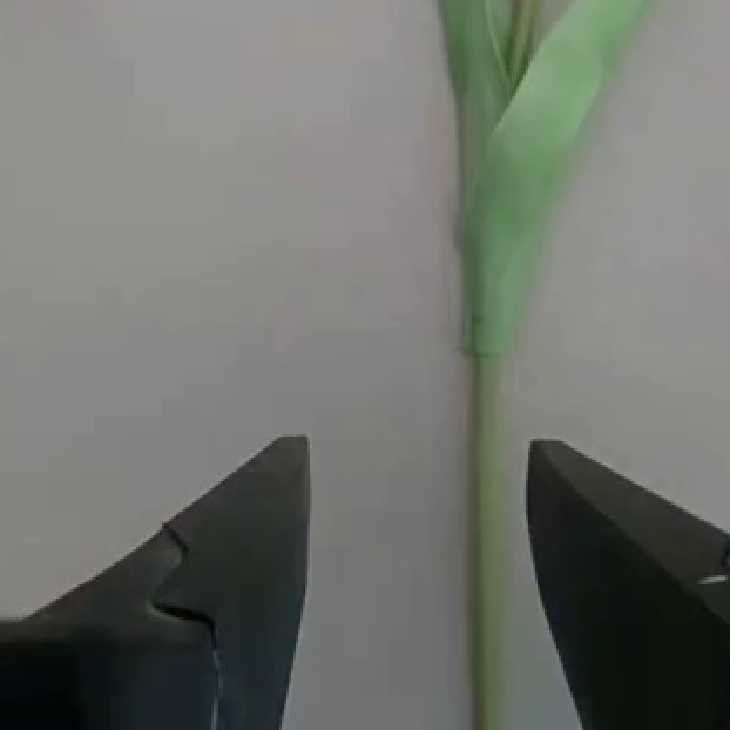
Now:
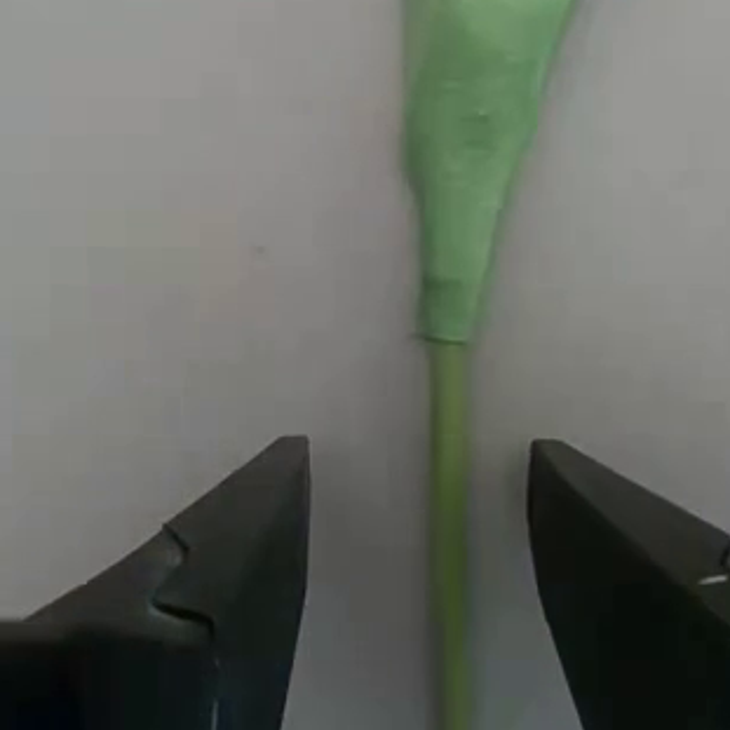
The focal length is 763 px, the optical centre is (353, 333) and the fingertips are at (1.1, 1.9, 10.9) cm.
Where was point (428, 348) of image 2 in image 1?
[472, 360]
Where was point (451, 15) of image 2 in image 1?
[503, 150]
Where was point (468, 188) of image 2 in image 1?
[507, 257]
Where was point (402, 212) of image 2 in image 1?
[452, 263]
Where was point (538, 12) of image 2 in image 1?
[560, 146]
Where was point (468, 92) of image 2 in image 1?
[511, 198]
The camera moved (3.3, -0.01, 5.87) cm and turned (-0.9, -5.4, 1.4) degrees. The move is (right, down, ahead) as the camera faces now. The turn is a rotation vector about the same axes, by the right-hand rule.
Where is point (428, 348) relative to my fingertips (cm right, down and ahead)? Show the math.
In image 1: (472, 360)
Lens distortion: small
Corrected for the turn = (472, 360) rotated by (0.9, 5.4, -1.4) degrees = (547, 345)
Parallax in x = 547 − 428 = 119 px
Pixels from centre = 547 − 353 = 194 px
Depth = (focal length × move right − pixels from centre × move ahead) ÷ parallax = (763 × 3.3 − 194 × 5.87) ÷ 119 = (2517.9 − 1138.78) ÷ 119 = 1379.12 ÷ 119 = 11.6 cm
Right of the camera = (x − centre x) × depth ÷ focal length = (428 − 353) × 11.6 ÷ 763 = 1.1 cm
Down from the camera = (y − centre y) × depth ÷ focal length = (348 − 333) × 11.6 ÷ 763 = 0.2 cm
Offset = (right, down, depth) − fingertips = (1.1, 0.2, 11.6) − (1.1, 1.9, 10.9) = (0.0, -1.7, 0.7) cm
Between the fingers? maybe
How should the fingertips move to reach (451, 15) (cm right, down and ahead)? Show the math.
In image 1: (503, 150)
Lens distortion: small
Corrected for the turn = (503, 150) rotated by (0.9, 5.4, -1.4) degrees = (575, 128)
Parallax in x = 575 − 451 = 124 px
Pixels from centre = 575 − 353 = 222 px
Depth = (focal length × move right − pixels from centre × move ahead) ÷ parallax = (763 × 3.3 − 222 × 5.87) ÷ 124 = (2517.9 − 1303.14) ÷ 124 = 1214.76 ÷ 124 = 9.8 cm
Right of the camera = (x − centre x) × depth ÷ focal length = (451 − 353) × 9.8 ÷ 763 = 1.3 cm
Down from the camera = (y − centre y) × depth ÷ focal length = (15 − 333) × 9.8 ÷ 763 = -4.1 cm
Offset = (right, down, depth) − fingertips = (1.3, -4.1, 9.8) − (1.1, 1.9, 10.9) = (0.2, -6.0, -1.1) cm
Between the fingers? no
